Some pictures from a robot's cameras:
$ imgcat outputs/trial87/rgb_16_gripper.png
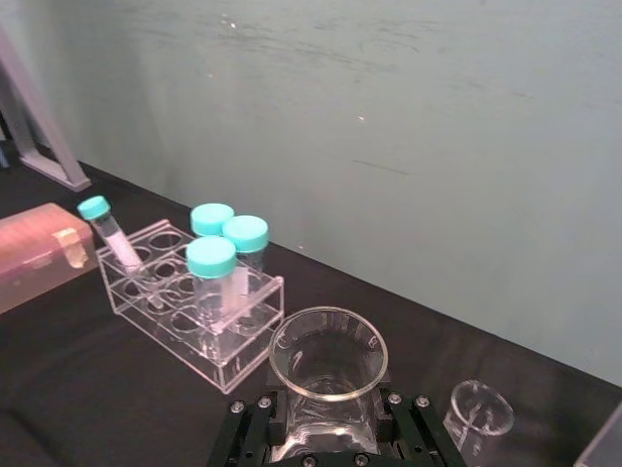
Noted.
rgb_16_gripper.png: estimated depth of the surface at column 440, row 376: 34.1 centimeters
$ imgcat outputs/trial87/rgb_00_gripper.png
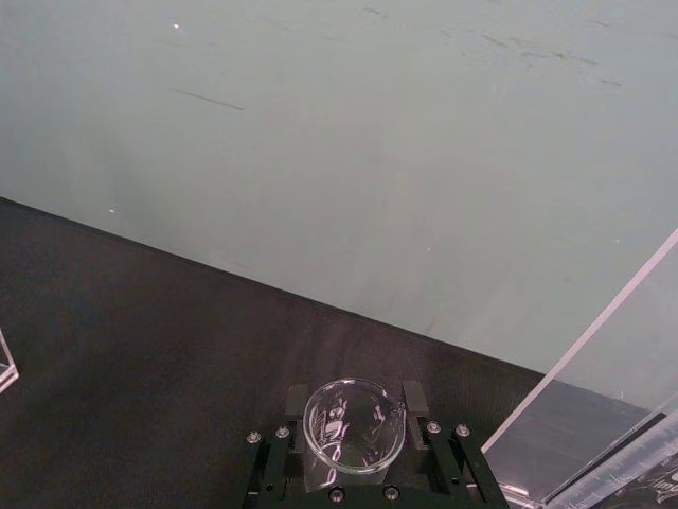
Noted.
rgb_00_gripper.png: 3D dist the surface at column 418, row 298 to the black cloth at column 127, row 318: 59.8 centimeters
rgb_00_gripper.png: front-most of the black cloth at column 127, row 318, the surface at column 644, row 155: The black cloth at column 127, row 318
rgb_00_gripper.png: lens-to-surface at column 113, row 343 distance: 24.4 centimeters
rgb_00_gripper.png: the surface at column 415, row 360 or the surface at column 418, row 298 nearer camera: The surface at column 415, row 360
